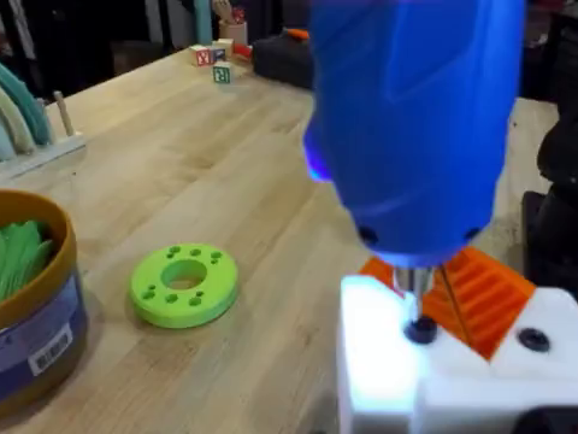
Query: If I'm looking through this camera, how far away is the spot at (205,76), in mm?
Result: 842 millimeters
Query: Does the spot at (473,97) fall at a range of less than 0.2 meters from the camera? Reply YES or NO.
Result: YES
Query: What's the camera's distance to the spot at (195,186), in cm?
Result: 53.0 centimeters
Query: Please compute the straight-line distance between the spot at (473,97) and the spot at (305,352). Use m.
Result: 0.288 meters
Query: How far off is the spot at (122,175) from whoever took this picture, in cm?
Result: 54.4 centimeters
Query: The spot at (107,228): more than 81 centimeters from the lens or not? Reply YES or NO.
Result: NO
